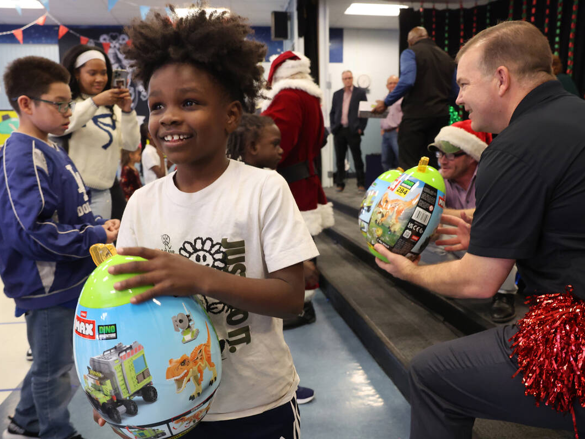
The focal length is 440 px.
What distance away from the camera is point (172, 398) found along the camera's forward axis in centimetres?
74

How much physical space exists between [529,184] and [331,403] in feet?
4.67

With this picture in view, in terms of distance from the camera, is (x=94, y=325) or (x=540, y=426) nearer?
(x=94, y=325)

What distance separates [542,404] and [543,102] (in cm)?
81

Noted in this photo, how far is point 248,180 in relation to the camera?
3.10ft

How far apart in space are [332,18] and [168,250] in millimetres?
9273

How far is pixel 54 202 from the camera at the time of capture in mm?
1513

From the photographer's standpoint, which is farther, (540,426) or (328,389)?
(328,389)

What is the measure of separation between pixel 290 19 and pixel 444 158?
6.14 m

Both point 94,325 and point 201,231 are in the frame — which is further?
point 201,231

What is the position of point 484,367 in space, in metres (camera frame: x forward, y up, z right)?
(1.22, -0.40, 0.52)

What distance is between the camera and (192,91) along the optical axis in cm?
90

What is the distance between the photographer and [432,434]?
51.6 inches

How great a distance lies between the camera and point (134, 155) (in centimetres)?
438

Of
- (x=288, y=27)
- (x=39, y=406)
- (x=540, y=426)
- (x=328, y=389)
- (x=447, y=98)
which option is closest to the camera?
(x=540, y=426)

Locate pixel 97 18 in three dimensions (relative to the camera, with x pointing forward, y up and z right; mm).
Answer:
(9464, 4322, -4212)

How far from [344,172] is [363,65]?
4217 millimetres

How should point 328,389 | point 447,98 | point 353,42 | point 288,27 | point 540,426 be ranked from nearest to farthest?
point 540,426 → point 328,389 → point 447,98 → point 288,27 → point 353,42

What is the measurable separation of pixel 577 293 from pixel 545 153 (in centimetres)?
36

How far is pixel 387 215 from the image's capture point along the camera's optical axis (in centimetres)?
157

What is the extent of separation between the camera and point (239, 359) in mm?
930

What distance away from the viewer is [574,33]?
4758mm

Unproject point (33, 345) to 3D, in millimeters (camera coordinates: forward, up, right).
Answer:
(1567, -451, -927)
